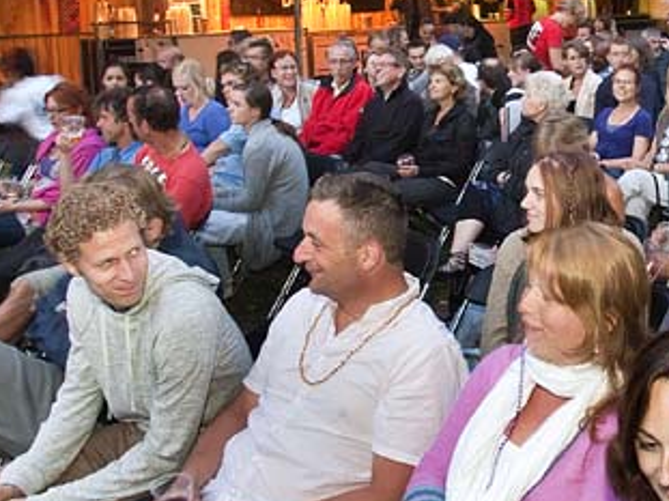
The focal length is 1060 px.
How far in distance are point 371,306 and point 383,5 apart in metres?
18.1

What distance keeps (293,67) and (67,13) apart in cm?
964

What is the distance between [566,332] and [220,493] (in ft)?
3.84

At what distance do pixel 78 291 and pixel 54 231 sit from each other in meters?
0.29

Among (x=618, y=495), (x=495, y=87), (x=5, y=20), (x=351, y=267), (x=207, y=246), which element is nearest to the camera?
(x=618, y=495)

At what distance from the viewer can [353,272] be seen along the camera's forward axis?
2986 millimetres

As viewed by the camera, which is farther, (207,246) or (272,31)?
(272,31)

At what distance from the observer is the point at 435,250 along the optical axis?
4.84 metres

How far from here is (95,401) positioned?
134 inches

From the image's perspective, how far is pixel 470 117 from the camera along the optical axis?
24.2 feet

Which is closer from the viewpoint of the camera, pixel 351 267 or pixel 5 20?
pixel 351 267

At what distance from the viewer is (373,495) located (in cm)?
284

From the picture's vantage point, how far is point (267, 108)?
6.73m

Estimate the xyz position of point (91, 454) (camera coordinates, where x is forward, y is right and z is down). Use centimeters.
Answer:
(344, -72, 61)

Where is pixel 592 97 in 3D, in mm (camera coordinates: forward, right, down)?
(8821, 2198, -1300)

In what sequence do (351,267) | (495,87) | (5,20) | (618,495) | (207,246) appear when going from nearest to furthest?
1. (618,495)
2. (351,267)
3. (207,246)
4. (495,87)
5. (5,20)

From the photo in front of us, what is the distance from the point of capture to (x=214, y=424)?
132 inches

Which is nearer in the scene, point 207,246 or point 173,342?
point 173,342

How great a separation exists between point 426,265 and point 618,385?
2.33 meters

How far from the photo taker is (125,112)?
6.08 m

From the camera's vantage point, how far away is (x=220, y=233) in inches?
240

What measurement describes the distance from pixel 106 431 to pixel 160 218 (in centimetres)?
75

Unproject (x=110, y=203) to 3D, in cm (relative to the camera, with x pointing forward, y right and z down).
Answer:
(314, -62, -14)
